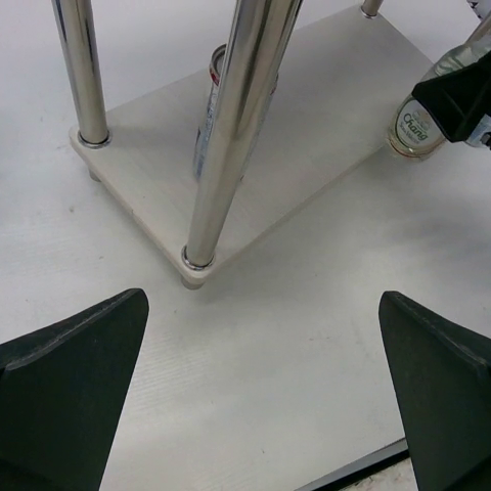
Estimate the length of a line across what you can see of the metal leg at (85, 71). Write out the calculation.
Physical size ≈ 2.3 cm
Endpoints: (68, 74), (98, 70)
Apparent size = √((98 - 68)² + (74 - 70)²) = 30 px
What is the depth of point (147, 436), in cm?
35.3
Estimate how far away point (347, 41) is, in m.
0.555
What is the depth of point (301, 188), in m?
0.431
